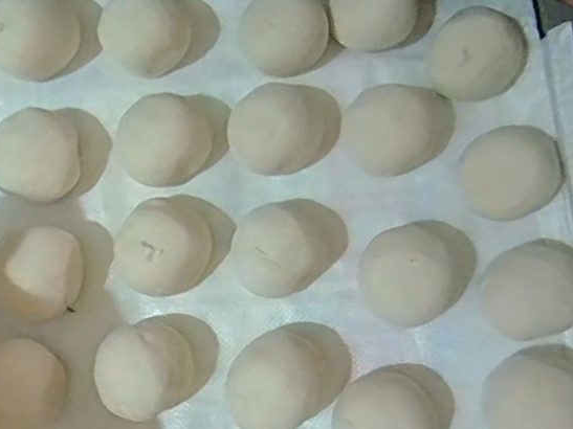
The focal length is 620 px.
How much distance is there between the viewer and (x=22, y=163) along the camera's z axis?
13.82 inches

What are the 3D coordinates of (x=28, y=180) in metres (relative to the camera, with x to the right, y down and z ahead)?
(-0.149, -0.020, 0.354)

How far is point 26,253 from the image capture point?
34.8 cm

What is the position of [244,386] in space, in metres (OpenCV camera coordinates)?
(-0.023, 0.093, 0.333)

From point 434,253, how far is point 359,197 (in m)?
0.067

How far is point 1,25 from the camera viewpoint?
368mm

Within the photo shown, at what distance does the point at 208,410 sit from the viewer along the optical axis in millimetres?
363

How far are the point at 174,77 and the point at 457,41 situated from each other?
7.03 inches

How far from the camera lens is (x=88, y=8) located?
1.331 feet

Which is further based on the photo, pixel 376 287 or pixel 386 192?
pixel 386 192

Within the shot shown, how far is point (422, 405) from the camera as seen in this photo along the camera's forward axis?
0.337 meters

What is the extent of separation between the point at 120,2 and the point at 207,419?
252 millimetres

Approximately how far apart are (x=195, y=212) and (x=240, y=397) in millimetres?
115

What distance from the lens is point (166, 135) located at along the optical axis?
14.20 inches

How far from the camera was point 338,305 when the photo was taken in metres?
0.374

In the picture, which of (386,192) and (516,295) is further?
(386,192)

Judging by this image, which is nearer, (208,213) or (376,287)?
(376,287)

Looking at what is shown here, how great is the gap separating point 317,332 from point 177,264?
0.091 metres

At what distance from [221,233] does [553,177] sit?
196mm

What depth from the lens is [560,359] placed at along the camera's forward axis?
1.144ft

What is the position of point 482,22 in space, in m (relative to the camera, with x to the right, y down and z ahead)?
(0.115, -0.113, 0.367)
